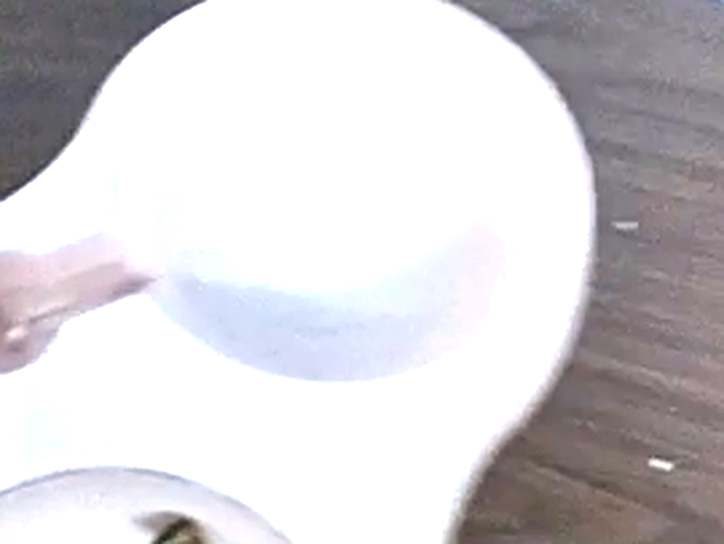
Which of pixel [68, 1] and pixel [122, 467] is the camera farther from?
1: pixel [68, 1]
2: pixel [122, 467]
1

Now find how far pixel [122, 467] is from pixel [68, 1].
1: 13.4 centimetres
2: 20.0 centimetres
2

